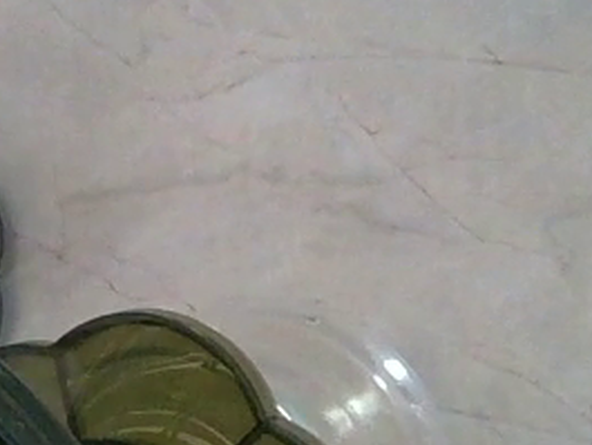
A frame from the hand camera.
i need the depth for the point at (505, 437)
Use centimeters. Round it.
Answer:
25 cm.
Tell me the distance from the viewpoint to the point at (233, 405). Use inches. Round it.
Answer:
Depth: 6 in.
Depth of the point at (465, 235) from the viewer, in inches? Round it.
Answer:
About 10 in.
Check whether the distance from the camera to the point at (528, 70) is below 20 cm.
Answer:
no
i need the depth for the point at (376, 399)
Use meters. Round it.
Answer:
About 0.26 m.
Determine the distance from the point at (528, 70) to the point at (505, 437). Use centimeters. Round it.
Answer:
Straight line: 10 cm.
